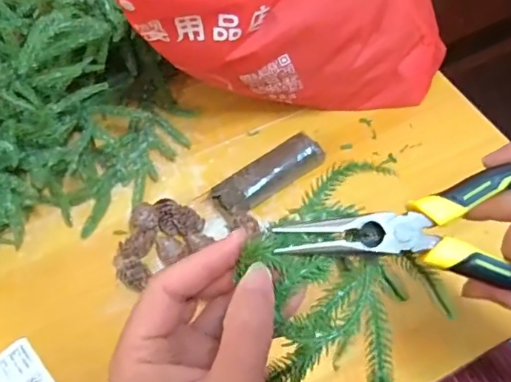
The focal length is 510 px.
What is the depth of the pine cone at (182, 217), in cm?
46.0
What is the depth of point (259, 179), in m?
0.471
